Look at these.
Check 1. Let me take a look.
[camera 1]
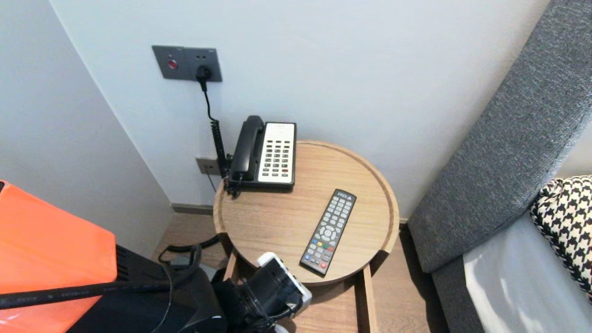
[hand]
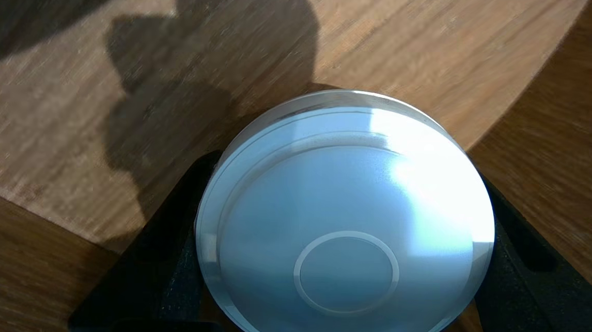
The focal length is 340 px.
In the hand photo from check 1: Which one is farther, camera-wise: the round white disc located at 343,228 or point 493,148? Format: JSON {"result": "point 493,148"}
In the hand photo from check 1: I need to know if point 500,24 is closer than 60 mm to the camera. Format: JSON {"result": false}
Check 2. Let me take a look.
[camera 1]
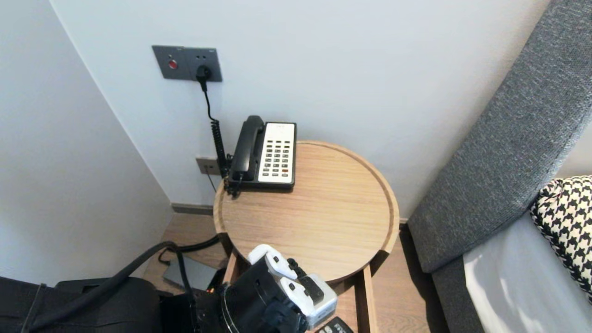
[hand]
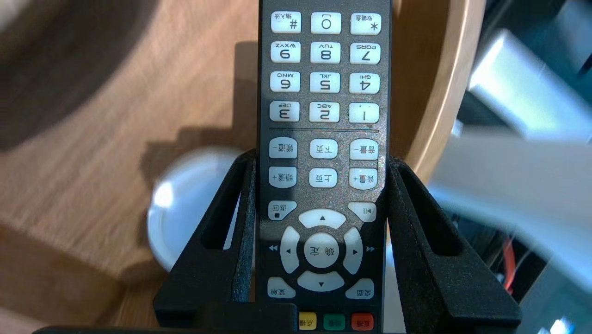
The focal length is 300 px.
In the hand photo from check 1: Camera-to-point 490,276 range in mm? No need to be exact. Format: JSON {"result_mm": 83}
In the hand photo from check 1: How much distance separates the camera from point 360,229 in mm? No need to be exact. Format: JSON {"result_mm": 78}
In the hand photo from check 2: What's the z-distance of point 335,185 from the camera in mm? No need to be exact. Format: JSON {"result_mm": 86}
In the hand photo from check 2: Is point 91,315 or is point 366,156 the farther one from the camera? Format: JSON {"result": "point 91,315"}
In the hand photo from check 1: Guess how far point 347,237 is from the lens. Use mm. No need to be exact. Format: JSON {"result_mm": 79}
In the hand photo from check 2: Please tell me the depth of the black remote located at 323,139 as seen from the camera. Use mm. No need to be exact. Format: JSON {"result_mm": 86}
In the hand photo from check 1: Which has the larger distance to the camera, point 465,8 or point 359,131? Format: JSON {"result": "point 465,8"}
